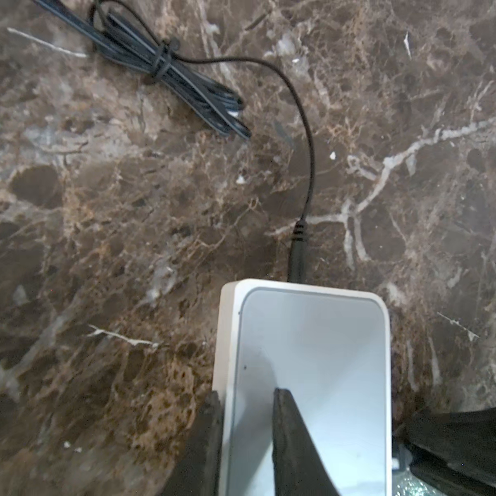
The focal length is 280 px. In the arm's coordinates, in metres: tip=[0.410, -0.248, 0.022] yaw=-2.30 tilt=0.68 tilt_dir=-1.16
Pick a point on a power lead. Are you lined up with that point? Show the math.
Power lead: at (299, 253)
Where the gripper would land, going straight down: (243, 408)
Error right in the image ≈ 0.035 m
Error up in the image ≈ 0.054 m
Image right, in the arm's axes = (cos(yaw), sin(yaw)) = (cos(-2.30), sin(-2.30)) = (-0.666, -0.746)
Image up, in the arm's axes = (-sin(yaw), cos(yaw)) = (0.746, -0.666)
Move = error right × image right + error up × image up = 0.035 × (-0.666, -0.746) + 0.054 × (0.746, -0.666) = (0.017, -0.062) m
Goal = tip + move = (0.410, -0.248) + (0.017, -0.062) = (0.427, -0.310) m
Length of the move = √(0.017² + (-0.062)²) = 0.064 m
Lined up (within 0.02 m)? 0.064 ≥ 0.02, so no
